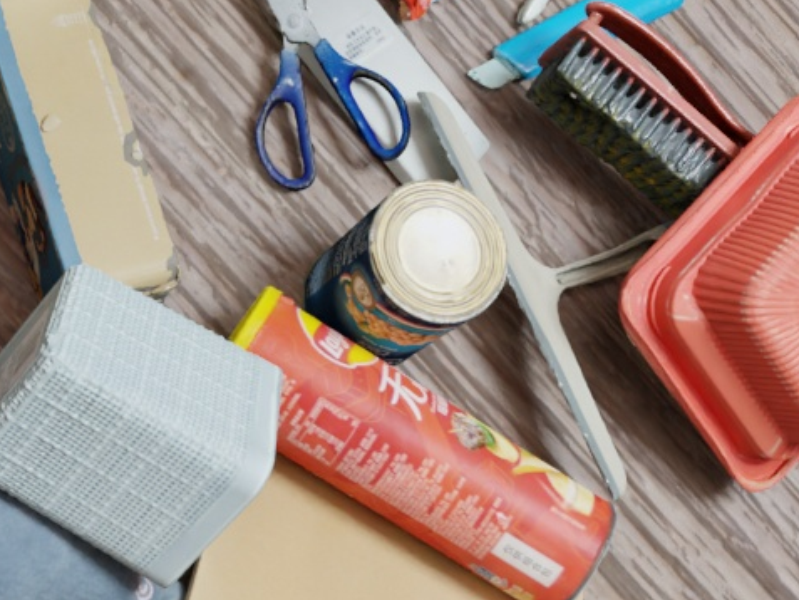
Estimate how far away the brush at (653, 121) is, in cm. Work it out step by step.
Edges: (560, 37), (718, 174)
Actual size across the view ≈ 11.8 cm
Size in the image = √((718 - 560)² + (174 - 37)²) = 209 px
Focal length ≈ 1540 px
Depth = focal length × actual size / size in the image = 1540 × 11.8 / 209 = 86.9 cm
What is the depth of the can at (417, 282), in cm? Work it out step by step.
Edges: (343, 335), (486, 207)
Actual size across the view ≈ 9.9 cm
Size in the image = √((486 - 343)² + (335 - 207)²) = 192 px
Depth = focal length × actual size / size in the image = 1540 × 9.9 / 192 = 79.4 cm
